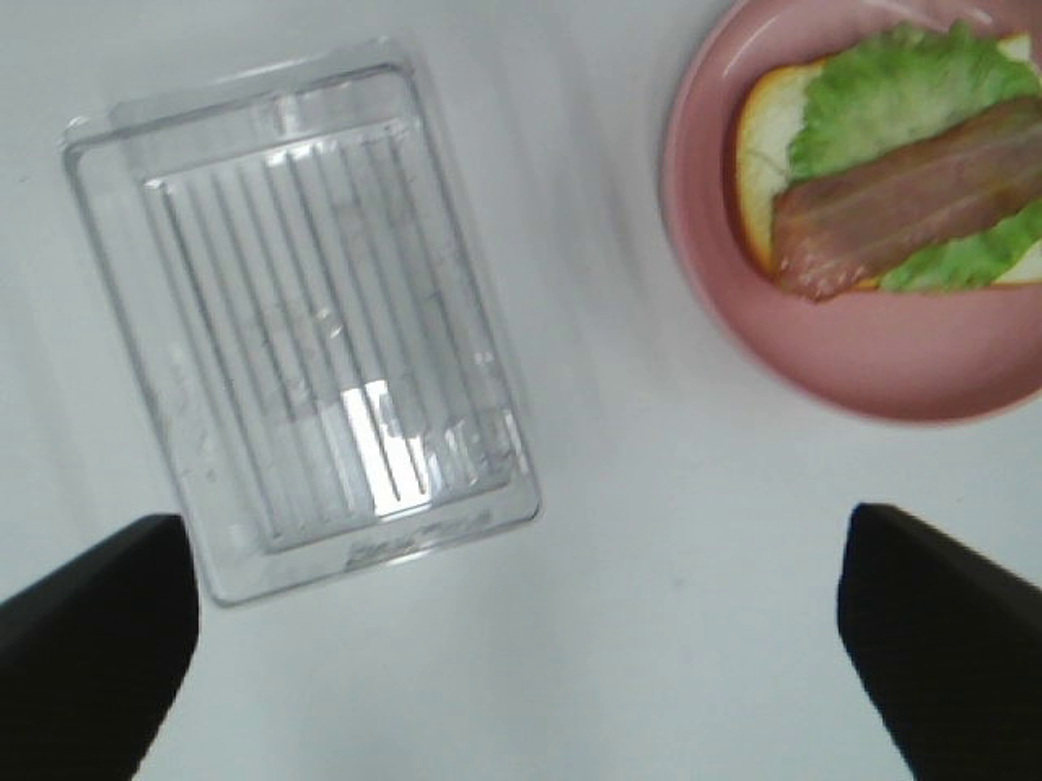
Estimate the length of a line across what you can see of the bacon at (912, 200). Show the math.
Physical span ~ 4.3 cm
Opposite edges: (892, 149), (930, 245)
Apparent span = sqrt((930 - 892)**2 + (245 - 149)**2) = 103 px
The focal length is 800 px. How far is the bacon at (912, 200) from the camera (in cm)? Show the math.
Depth = focal length * physical span / apparent span = 800 * 4.3 / 103 = 33.4 cm
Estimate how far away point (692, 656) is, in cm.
36.5
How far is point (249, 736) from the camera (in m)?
0.35
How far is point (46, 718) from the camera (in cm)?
8.5
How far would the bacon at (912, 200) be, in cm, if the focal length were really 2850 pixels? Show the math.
Depth = focal length * physical span / apparent span = 2850 * 4.3 / 103 = 119.0 cm
